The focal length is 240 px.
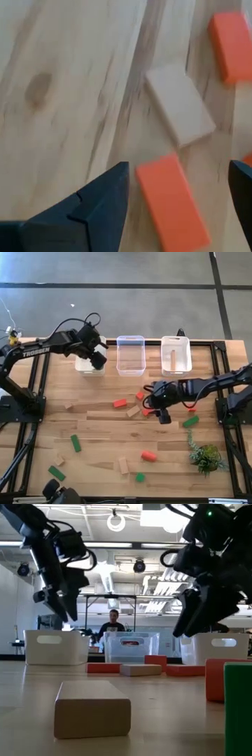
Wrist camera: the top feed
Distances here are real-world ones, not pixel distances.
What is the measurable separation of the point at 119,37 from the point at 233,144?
0.422 ft

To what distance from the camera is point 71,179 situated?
0.571 feet

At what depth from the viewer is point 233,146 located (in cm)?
17.5

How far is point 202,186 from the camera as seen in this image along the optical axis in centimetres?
16.7

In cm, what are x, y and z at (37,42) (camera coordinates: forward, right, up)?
(21.2, -7.2, 6.9)

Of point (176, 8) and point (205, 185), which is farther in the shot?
point (176, 8)

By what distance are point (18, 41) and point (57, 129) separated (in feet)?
0.281

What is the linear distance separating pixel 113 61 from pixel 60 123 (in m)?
0.065

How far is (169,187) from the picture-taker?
0.503ft

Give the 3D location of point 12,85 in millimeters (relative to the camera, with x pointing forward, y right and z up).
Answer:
(200, -86, 31)

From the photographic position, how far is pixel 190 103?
173mm

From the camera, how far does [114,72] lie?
200 millimetres

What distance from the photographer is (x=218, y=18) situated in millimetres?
197

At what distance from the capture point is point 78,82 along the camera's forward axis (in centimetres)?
19.8

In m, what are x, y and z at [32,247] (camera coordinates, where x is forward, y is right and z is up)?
(0.040, -0.015, -0.019)

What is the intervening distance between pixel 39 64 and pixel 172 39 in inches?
4.41

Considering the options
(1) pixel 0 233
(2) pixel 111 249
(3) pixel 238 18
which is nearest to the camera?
(1) pixel 0 233

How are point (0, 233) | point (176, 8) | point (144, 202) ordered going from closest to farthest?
point (0, 233)
point (144, 202)
point (176, 8)

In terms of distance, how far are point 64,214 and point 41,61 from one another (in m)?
0.168

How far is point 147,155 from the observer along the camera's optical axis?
0.177 metres

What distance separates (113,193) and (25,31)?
18.7cm

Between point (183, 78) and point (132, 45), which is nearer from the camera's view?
point (183, 78)

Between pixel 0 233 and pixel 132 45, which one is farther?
pixel 132 45
